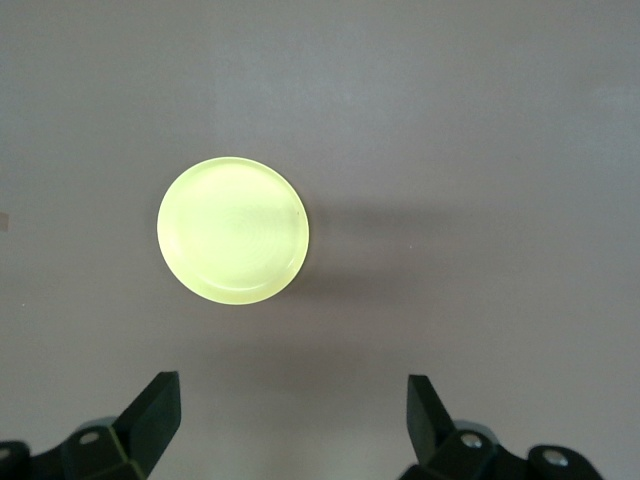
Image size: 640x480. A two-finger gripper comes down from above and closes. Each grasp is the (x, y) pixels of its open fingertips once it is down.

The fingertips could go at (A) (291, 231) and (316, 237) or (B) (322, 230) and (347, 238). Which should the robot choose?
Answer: A

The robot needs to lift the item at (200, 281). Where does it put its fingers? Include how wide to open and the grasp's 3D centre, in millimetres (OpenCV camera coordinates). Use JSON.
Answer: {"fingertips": [[206, 300], [214, 276]], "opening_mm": 36, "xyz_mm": [-146, 62, 503]}

